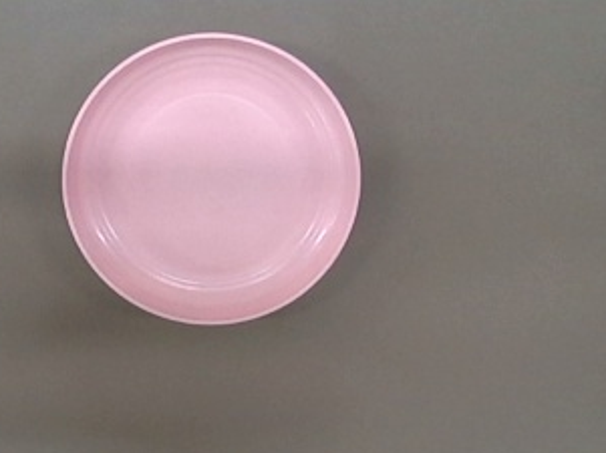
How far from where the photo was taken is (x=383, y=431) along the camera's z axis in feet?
2.007

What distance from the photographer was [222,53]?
50.5cm

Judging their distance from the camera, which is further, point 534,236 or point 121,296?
point 534,236

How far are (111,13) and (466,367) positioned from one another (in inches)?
14.28

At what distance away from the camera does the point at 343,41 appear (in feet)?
1.725

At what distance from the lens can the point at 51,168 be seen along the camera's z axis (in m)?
0.520

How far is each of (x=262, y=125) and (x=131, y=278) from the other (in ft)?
0.453

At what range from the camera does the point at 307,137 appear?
533mm

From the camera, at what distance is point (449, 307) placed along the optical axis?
59.0 centimetres

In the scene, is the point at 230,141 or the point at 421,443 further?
the point at 421,443

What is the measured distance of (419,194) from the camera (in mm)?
563

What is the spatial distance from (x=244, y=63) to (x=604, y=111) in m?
0.249

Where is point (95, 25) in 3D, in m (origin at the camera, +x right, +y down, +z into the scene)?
(-0.134, -0.130, 0.499)

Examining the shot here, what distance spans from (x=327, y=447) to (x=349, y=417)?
31mm

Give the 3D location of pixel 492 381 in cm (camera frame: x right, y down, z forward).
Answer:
(14.2, 11.9, 61.2)

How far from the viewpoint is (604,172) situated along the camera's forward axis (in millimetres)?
576

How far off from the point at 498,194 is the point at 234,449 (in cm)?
27.4

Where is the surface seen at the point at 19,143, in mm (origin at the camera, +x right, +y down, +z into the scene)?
(-192, -56, 512)

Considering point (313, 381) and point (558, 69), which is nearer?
point (558, 69)

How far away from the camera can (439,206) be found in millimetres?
567

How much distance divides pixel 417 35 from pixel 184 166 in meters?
0.176
